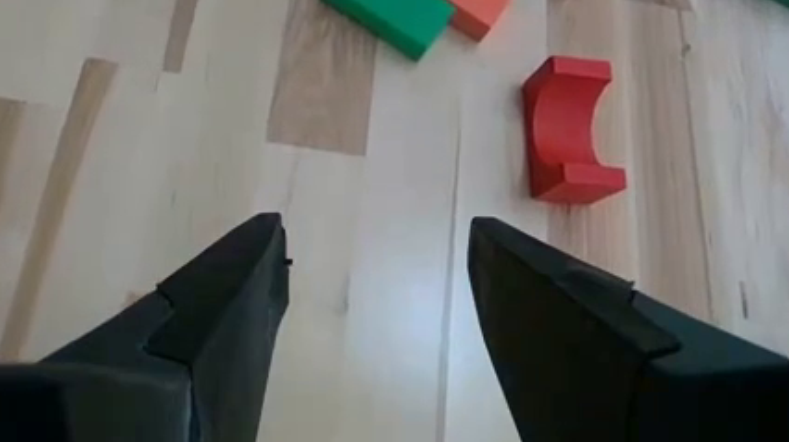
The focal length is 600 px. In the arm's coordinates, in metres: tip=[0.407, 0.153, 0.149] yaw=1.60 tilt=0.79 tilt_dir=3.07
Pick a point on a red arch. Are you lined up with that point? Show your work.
Red arch: at (569, 130)
Going straight down, the gripper lands at: (313, 329)
Error right in the picture ~ 0.117 m
Error up in the picture ~ 0.089 m
Picture right, in the arm's axes = (cos(yaw), sin(yaw)) = (cos(1.60), sin(1.60)) = (-0.029, 1.000)
Picture up, in the arm's axes = (-sin(yaw), cos(yaw)) = (-1.000, -0.029)
Move = error right * picture right + error up * picture up = 0.117 * (-0.029, 1.000) + 0.089 * (-1.000, -0.029) = (-0.092, 0.114) m
New position = tip + move = (0.407, 0.153) + (-0.092, 0.114) = (0.315, 0.267) m
Distance to move = sqrt((-0.092)**2 + 0.114**2) = 0.146 m
Lined up (within 0.02 m)? 0.146 >= 0.02, so no
